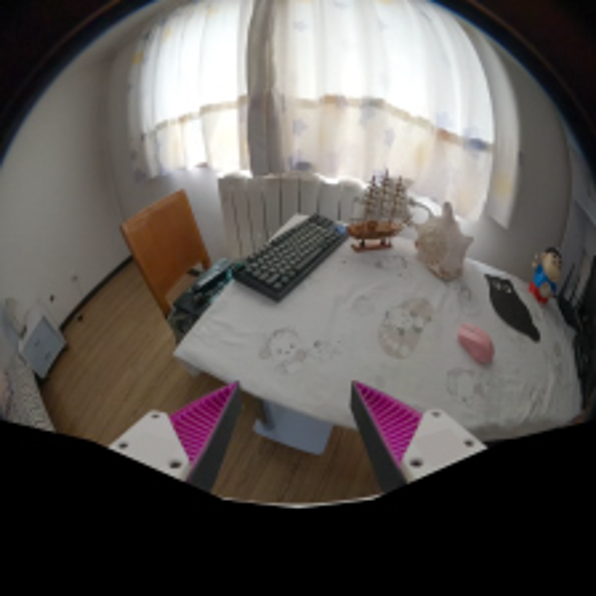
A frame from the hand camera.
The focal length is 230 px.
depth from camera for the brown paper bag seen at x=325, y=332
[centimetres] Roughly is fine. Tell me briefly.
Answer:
I'd need a view that shows the brown paper bag, and this one doesn't.
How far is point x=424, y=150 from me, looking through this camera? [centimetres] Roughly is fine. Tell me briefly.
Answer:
The depth is 65 cm.
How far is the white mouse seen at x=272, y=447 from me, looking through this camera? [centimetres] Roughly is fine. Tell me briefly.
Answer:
I can't tell, because I don't see any white mouse.
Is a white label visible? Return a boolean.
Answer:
False
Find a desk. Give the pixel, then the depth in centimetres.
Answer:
x=320, y=333, 43 cm
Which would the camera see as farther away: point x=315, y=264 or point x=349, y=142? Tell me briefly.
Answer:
Probably point x=349, y=142.
